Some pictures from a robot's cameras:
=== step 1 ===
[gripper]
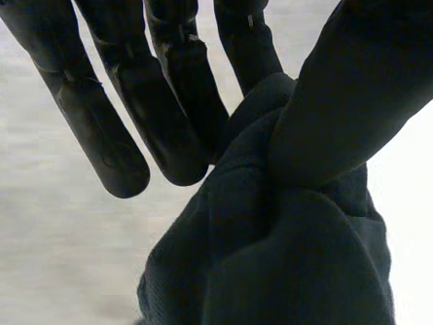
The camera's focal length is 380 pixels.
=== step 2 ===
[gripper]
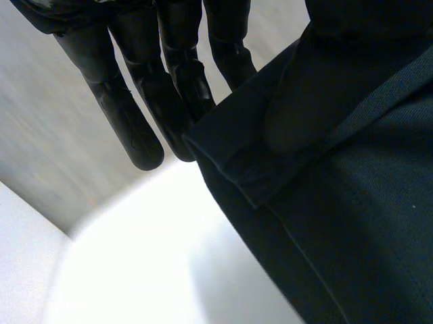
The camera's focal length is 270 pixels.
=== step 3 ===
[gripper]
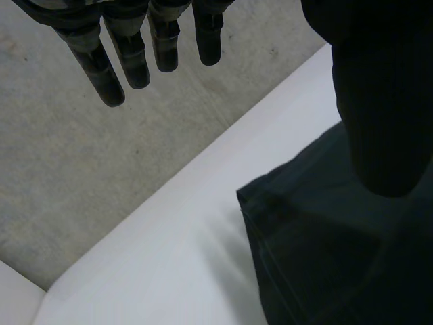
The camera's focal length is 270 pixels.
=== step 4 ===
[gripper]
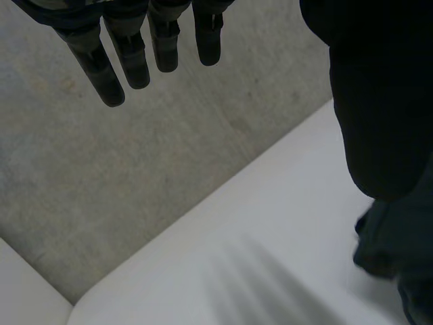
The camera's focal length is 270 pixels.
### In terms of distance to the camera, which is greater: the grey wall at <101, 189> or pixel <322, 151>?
The grey wall at <101, 189>.

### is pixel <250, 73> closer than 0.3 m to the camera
Nope.

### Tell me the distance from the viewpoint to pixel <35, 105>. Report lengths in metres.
0.576 m.

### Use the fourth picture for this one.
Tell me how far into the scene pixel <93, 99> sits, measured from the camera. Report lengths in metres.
0.606 m.

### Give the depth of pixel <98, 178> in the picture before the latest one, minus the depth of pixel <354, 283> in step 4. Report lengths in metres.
0.349 m.

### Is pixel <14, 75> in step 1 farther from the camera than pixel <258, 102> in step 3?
Nope.

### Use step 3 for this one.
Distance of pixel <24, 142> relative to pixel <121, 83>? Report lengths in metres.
0.230 m.

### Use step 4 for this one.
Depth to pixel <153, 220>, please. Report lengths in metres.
0.673 m.

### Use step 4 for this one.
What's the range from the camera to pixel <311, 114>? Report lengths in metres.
0.761 m.

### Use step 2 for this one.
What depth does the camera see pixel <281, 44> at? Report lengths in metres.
0.634 m.

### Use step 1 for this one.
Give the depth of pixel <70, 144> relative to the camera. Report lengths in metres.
0.574 m.

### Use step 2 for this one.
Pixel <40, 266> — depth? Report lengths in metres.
0.488 m.

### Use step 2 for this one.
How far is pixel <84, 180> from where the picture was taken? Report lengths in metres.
0.584 m.

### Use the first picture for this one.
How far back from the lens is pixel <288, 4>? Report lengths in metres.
0.854 m.

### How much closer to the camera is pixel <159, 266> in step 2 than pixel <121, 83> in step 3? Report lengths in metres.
0.195 m.

